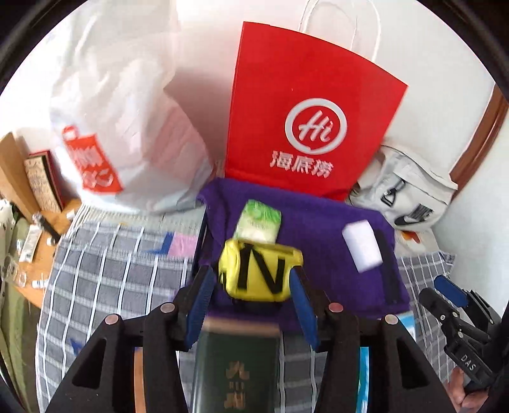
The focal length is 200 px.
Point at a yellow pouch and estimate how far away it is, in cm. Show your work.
Pixel: (253, 270)
Opposite edges: (255, 301), (263, 243)
Size in the image = √((263 − 255)² + (301 − 243)²) = 59 px
Real size ≈ 7.4 cm
Distance from the camera = focal length × real size / size in the image = 200 × 7.4 / 59 = 25.1 cm
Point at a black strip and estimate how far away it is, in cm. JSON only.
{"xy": [389, 274], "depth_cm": 25.6}
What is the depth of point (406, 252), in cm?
34.0
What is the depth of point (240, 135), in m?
0.248
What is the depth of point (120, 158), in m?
0.159
